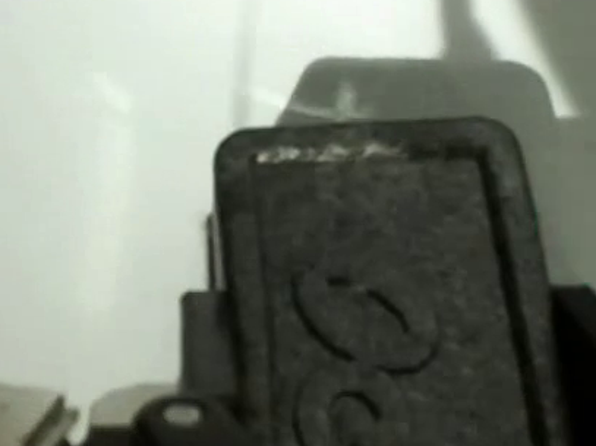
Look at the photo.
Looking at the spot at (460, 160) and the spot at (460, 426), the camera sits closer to the spot at (460, 426).
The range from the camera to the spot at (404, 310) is 15.9 cm.
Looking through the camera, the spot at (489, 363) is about 15.5 cm away.
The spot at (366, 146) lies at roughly 17.2 cm from the camera.
